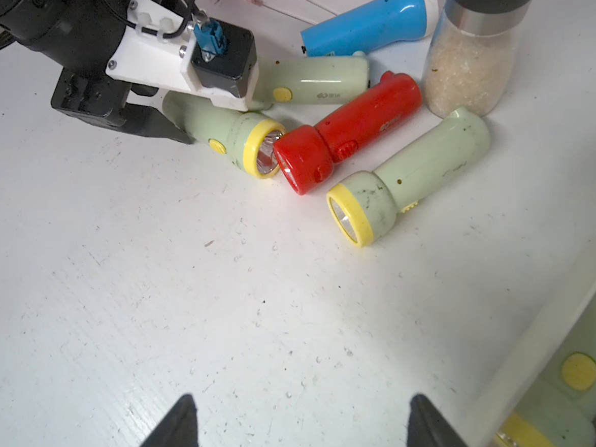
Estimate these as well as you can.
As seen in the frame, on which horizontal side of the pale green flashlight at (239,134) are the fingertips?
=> right
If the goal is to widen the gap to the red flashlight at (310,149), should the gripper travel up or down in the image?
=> down
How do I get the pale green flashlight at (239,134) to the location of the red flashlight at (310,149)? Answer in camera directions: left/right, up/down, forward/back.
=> right 2.2 inches, down 0.5 inches, back 0.5 inches
